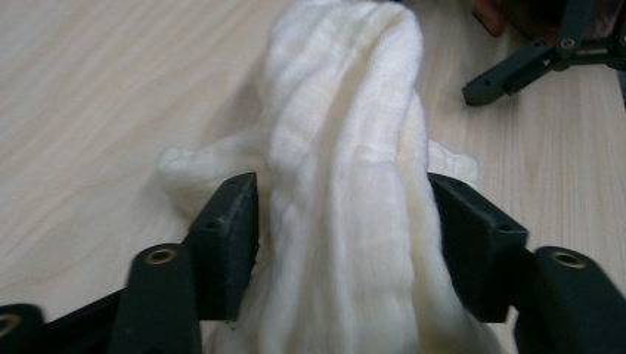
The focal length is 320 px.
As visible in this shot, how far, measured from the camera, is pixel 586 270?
61 mm

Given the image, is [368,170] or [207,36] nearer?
[368,170]

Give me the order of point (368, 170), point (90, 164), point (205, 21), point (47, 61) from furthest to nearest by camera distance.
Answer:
1. point (205, 21)
2. point (47, 61)
3. point (90, 164)
4. point (368, 170)

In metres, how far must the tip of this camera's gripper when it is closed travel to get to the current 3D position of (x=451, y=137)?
0.093

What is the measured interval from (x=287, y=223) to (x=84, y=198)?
0.305 ft

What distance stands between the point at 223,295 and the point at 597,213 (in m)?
0.194

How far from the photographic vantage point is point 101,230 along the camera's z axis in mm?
119

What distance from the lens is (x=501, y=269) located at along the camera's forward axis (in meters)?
0.071

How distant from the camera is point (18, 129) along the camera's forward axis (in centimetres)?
13.2

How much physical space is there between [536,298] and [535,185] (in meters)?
0.131

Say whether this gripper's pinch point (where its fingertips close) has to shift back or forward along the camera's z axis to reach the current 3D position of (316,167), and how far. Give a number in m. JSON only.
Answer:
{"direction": "back", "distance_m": 0.031}

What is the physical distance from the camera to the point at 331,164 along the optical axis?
0.079 metres

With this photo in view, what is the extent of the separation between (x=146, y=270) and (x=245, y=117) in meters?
0.106

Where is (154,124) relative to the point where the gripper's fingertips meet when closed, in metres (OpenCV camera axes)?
(-0.082, -0.030, 0.032)

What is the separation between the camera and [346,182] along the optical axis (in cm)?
7.6

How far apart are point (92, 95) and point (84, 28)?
4.7 centimetres

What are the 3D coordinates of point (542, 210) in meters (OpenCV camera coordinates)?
(0.117, 0.017, 0.160)

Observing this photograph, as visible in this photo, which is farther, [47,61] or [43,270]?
[47,61]

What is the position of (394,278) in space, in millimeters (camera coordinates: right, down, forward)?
(18, 22, 68)

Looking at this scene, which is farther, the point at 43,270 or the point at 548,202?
the point at 548,202

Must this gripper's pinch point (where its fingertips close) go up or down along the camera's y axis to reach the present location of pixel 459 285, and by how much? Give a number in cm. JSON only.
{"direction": "down", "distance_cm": 2.1}

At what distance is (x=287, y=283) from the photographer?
0.244 ft

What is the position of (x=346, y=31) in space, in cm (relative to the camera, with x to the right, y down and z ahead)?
(1.1, -4.5, 9.9)

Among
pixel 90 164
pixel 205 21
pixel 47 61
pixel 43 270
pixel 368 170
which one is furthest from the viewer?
pixel 205 21

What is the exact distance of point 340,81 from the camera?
9.2 centimetres

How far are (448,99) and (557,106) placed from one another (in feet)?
0.256

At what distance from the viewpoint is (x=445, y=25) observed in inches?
8.79
